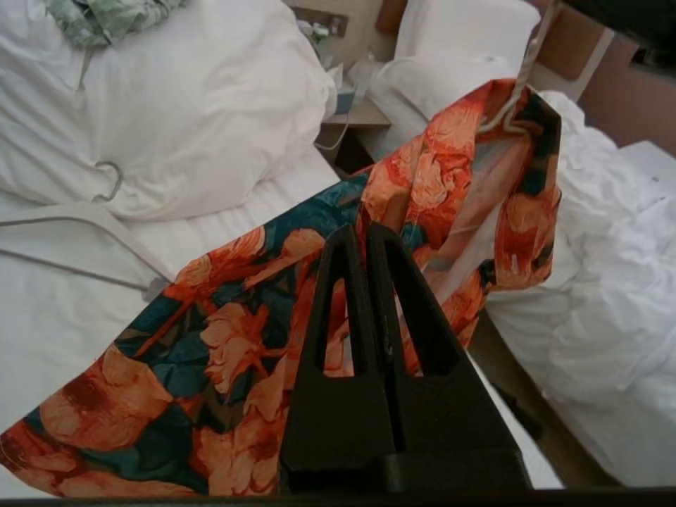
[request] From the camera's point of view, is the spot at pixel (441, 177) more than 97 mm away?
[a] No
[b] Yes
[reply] b
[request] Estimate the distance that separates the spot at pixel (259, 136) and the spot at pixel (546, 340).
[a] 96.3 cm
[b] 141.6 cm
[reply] a
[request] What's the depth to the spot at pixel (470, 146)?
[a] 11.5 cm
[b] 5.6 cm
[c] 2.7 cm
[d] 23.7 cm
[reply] d
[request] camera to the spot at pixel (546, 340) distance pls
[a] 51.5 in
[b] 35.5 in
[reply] a
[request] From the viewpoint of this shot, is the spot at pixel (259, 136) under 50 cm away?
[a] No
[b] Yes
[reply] a
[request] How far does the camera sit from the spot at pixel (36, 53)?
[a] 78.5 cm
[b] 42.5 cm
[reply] a
